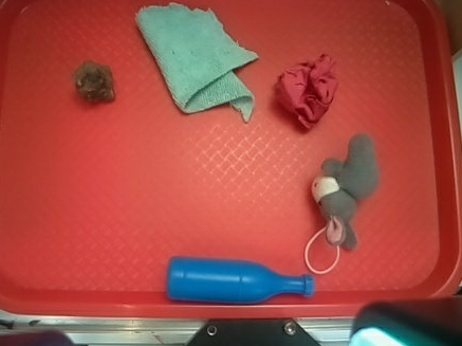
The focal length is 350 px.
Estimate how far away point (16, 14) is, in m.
0.29
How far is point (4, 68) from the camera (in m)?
0.29
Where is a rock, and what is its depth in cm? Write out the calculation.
Location: (93, 80)
Edges: (91, 61), (95, 103)
Apparent size = sqrt((95 - 91)^2 + (103 - 61)^2) = 42 px
Real size: about 3.4 cm
Depth = focal length * real size / apparent size = 350 * 3.4 / 42 = 28.3 cm
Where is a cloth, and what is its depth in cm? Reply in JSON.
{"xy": [196, 58], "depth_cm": 28.4}
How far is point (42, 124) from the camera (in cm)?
28.5
